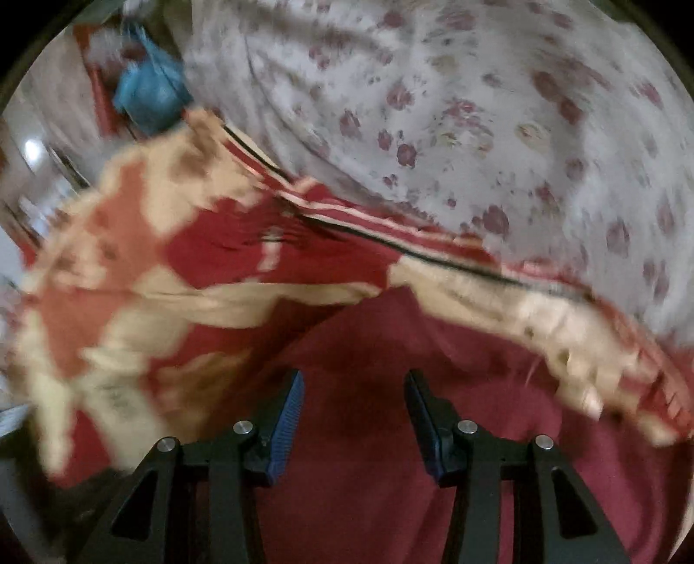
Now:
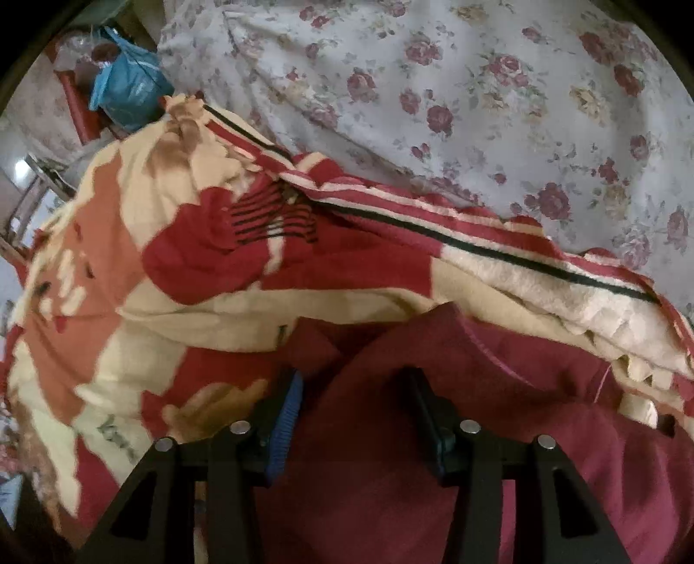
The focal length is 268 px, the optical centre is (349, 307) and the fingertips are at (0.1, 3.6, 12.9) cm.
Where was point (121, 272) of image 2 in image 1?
[139, 257]
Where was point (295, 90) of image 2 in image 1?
[298, 123]
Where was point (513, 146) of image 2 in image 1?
[463, 176]
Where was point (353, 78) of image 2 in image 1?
[344, 118]
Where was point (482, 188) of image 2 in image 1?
[437, 211]
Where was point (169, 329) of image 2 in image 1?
[175, 307]
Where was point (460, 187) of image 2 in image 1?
[419, 210]
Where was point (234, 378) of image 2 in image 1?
[228, 347]
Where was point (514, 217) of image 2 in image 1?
[462, 233]
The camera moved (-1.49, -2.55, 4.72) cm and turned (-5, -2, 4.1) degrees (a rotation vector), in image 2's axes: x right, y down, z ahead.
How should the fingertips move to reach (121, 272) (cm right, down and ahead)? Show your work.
Match in image 1: (139, 257)
Lens distortion: too large to triangulate
Estimated depth ≈ 17.1 cm
Right of the camera ≈ -20.0 cm
Down from the camera ≈ -3.1 cm
Offset = (right, down, depth) - fingertips = (-20.0, -3.1, 17.1) - (0.1, 3.6, 12.9) = (-20.1, -6.7, 4.2) cm
Would closing now pinch that exact spot? no
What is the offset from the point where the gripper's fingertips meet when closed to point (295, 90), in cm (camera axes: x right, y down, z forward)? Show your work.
Match in image 1: (298, 123)
Lens distortion: too large to triangulate
Estimated depth ≈ 17.9 cm
Right of the camera ≈ -4.8 cm
Down from the camera ≈ -19.5 cm
Offset = (right, down, depth) - fingertips = (-4.8, -19.5, 17.9) - (0.1, 3.6, 12.9) = (-4.9, -23.1, 5.0) cm
Would closing now pinch that exact spot? no
